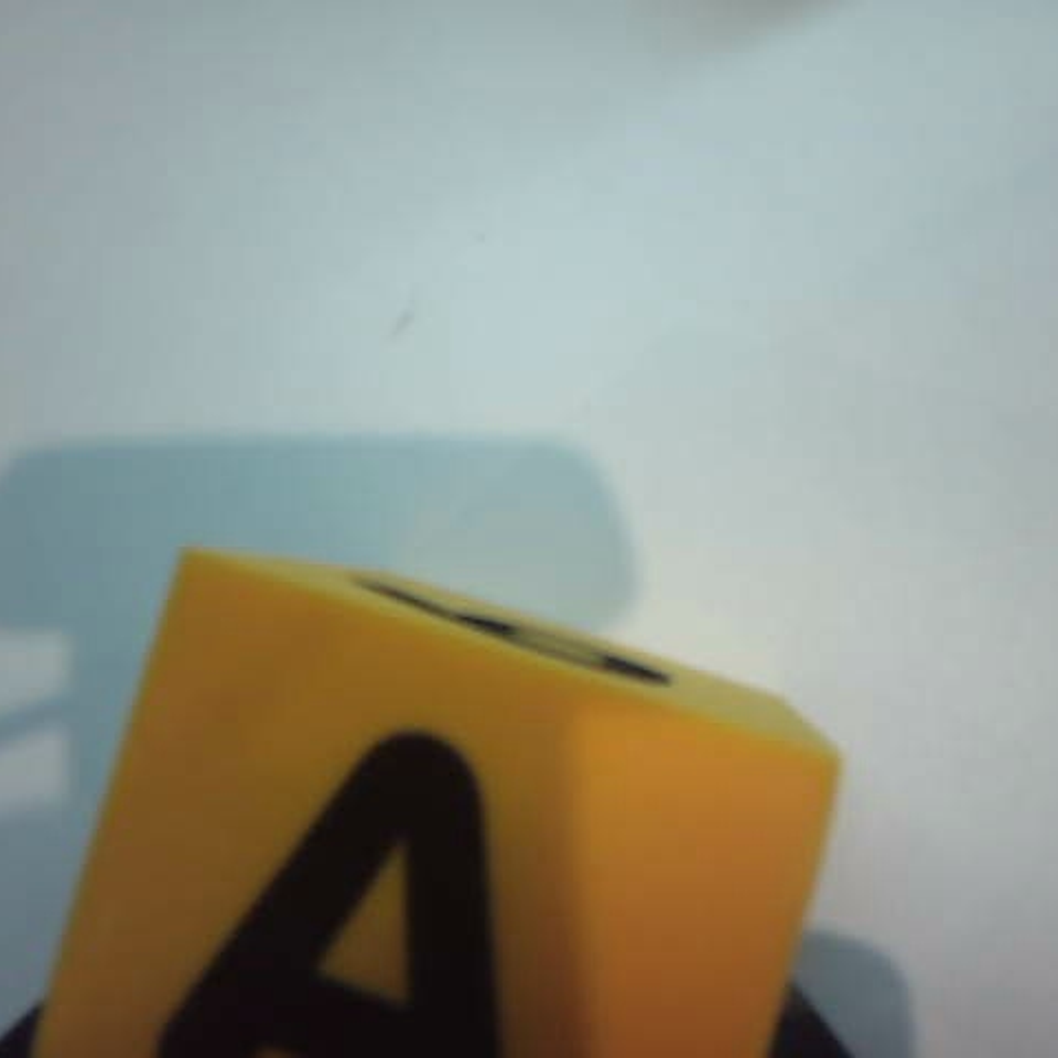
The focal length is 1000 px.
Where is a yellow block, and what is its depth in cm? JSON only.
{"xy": [415, 821], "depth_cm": 6.9}
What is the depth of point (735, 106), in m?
0.124
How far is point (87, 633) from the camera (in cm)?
13.0
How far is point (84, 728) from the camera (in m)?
0.129
